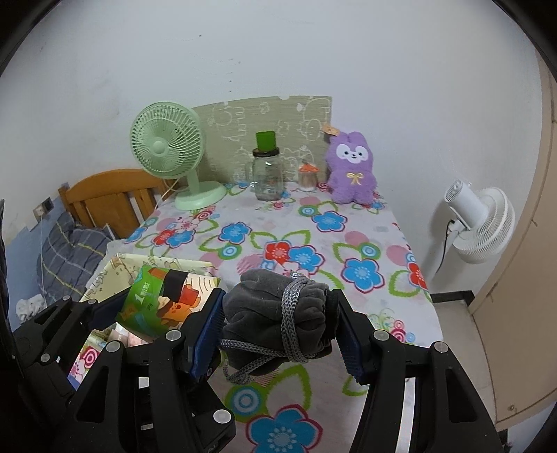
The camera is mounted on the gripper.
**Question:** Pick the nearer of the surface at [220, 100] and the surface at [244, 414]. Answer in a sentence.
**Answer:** Weighing the surface at [220, 100] against the surface at [244, 414] for camera distance, the nearer is the surface at [244, 414].

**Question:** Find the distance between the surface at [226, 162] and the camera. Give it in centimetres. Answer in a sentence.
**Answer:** The distance between the lens and the surface at [226, 162] is 68.9 cm.

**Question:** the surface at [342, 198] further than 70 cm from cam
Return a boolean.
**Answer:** False

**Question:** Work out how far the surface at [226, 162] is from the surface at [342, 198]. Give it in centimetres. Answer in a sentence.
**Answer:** A string stretched from the surface at [226, 162] to the surface at [342, 198] would measure 40.2 cm.

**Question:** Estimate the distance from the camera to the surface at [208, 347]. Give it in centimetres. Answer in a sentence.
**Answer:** Judging by eye, the surface at [208, 347] is 8.2 cm from the camera.

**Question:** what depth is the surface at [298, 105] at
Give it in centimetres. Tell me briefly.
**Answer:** The surface at [298, 105] sits 54.8 cm from the camera.

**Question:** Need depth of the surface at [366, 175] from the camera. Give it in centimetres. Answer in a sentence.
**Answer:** Measured from the camera, the surface at [366, 175] is 52.4 cm away.

